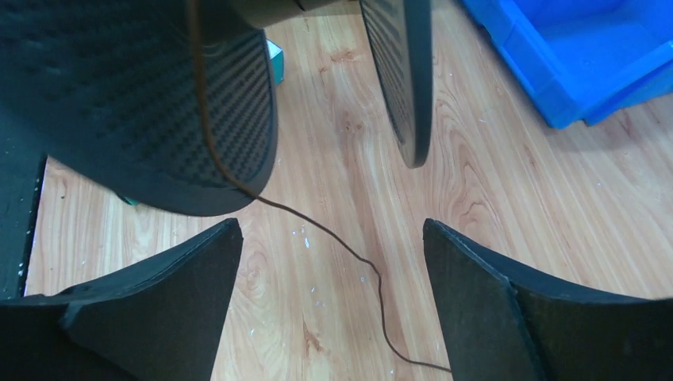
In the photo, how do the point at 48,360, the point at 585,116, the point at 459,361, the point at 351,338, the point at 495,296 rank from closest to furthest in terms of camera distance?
1. the point at 48,360
2. the point at 495,296
3. the point at 459,361
4. the point at 351,338
5. the point at 585,116

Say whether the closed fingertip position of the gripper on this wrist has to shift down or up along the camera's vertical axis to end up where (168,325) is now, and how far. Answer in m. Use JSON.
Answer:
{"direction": "down", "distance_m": 0.017}

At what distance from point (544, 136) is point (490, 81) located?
8.1 centimetres

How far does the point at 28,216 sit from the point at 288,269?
21.3 centimetres

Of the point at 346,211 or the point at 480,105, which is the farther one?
the point at 480,105

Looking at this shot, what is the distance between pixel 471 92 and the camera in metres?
0.362

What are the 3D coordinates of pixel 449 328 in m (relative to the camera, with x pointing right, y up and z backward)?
(0.041, -0.048, -0.118)

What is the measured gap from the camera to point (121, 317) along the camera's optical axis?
0.221ft

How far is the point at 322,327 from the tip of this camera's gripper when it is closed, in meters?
0.137

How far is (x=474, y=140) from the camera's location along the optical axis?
13.28 inches

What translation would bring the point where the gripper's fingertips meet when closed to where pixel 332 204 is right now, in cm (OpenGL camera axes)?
(0.6, 0.4, -14.8)

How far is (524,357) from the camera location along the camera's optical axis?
0.234ft

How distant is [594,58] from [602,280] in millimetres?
265

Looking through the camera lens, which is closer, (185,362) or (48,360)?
(48,360)

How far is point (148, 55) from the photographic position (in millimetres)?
78

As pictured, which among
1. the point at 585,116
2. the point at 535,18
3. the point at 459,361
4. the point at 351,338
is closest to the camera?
the point at 459,361

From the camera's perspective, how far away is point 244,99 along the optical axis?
11.9 centimetres

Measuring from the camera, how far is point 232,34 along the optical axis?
0.352ft

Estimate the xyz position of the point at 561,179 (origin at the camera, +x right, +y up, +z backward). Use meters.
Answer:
(0.221, 0.009, -0.327)

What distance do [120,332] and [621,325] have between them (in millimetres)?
86

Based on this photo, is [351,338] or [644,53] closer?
[351,338]

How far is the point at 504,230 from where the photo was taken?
300 mm

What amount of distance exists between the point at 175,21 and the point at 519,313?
0.358 ft

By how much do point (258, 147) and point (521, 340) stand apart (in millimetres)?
101

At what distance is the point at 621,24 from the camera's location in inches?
16.58

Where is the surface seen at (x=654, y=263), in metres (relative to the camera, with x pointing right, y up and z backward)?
(0.284, -0.066, -0.298)

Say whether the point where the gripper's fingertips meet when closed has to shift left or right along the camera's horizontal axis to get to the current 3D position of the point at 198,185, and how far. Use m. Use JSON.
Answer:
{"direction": "left", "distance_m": 0.031}
